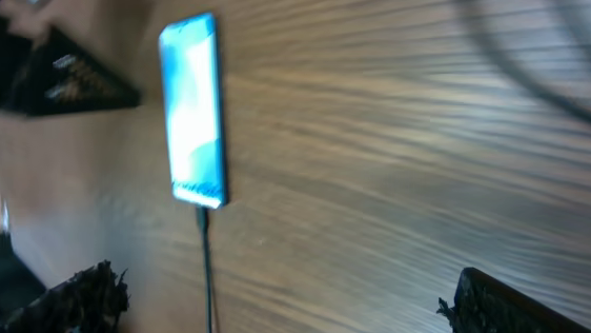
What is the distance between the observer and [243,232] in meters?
0.289

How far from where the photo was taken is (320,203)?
0.774 ft

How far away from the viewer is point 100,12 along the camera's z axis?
15.05 inches

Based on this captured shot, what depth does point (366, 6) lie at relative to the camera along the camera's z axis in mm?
194

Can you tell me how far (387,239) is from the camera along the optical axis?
0.688 feet

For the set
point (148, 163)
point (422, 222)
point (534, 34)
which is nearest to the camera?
point (534, 34)

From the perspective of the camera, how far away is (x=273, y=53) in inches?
9.45

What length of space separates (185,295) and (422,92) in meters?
0.312

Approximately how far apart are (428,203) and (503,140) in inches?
1.97

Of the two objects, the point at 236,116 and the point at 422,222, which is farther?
the point at 236,116

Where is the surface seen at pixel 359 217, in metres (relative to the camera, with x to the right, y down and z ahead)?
(0.041, 0.032, 0.219)

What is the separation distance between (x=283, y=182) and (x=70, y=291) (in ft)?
0.600

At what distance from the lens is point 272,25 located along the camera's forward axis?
237 millimetres

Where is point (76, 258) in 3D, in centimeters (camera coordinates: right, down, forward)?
(-35.8, 15.0, 55.4)

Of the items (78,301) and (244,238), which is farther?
(244,238)

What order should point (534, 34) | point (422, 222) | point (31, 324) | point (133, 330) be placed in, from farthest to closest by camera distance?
point (133, 330), point (422, 222), point (534, 34), point (31, 324)

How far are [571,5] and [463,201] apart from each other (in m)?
0.098

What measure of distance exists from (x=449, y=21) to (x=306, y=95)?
9.5cm

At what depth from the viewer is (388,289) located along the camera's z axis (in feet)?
0.704

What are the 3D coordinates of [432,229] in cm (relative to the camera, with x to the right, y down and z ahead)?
(7.7, 3.5, 19.2)

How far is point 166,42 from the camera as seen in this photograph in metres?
0.299

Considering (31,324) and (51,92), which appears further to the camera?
(51,92)

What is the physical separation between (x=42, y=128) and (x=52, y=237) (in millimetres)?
205
